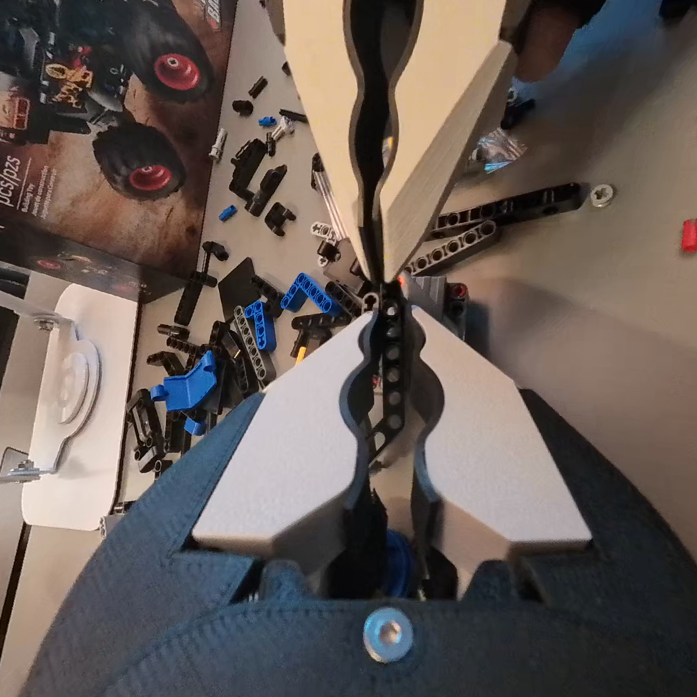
please estimate depth for the surface at x=137, y=83
I need it in mm. Reply in plain English. Answer: The camera's distance to the surface at x=137, y=83 comes out to 286 millimeters.
Find the distance between the black holed beam at x=391, y=373 and the camera. I need it in mm. Reply in plain English. Answer: In camera coordinates, the black holed beam at x=391, y=373 has a depth of 135 millimeters.
Does the surface at x=145, y=385 lie farther from the camera than the surface at x=685, y=250? True or false? Answer: True
Looking at this photo, what's the depth of the surface at x=162, y=560? I need it in mm. Reply in plain English. Answer: Relative to the camera, the surface at x=162, y=560 sits at a depth of 64 millimeters.
At what distance from the camera does the surface at x=179, y=74 appear? I need it in mm. Reply in plain English. Answer: Seen from the camera, the surface at x=179, y=74 lies at a depth of 310 millimeters.
